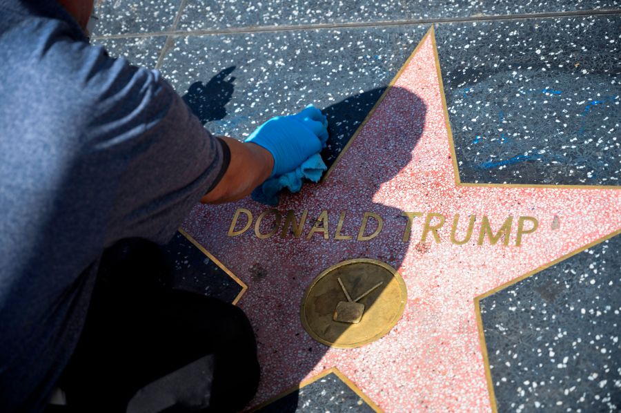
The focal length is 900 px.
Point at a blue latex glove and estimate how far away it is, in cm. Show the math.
Location: (292, 138)
Opposite edges: (268, 150), (327, 121)
Size in the image = √((327 − 268)² + (150 − 121)²) = 66 px
True size ≈ 9.8 cm
Distance from the camera = focal length × true size ÷ size in the image = 900 × 9.8 ÷ 66 = 133.6 cm
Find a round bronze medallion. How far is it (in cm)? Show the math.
Location: (354, 302)
Opposite edges: (303, 324), (403, 282)
Size in the image = √((403 − 303)² + (324 − 282)²) = 108 px
True size ≈ 14.9 cm
Distance from the camera = focal length × true size ÷ size in the image = 900 × 14.9 ÷ 108 = 124.2 cm
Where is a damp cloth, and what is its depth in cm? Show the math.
Location: (290, 180)
Opposite edges: (254, 199), (324, 163)
Size in the image = √((324 − 254)² + (199 − 163)²) = 79 px
True size ≈ 12.0 cm
Distance from the camera = focal length × true size ÷ size in the image = 900 × 12.0 ÷ 79 = 136.7 cm
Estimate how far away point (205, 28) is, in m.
1.670
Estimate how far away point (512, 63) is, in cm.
144.0
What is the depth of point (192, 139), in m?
1.086
